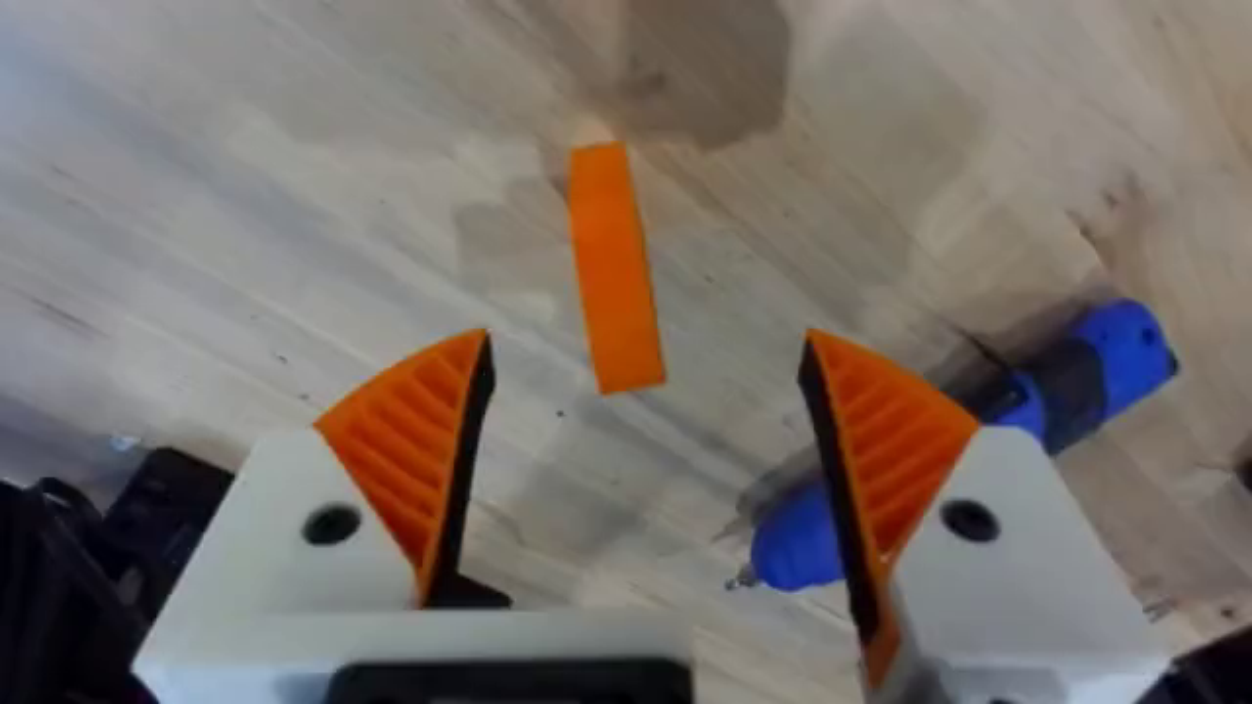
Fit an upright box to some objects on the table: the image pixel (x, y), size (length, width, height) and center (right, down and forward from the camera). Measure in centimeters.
- orange rectangular block: [607, 233]; [4.2, 2.1, 9.1]; [-0.5, -3.4, 23.0] cm

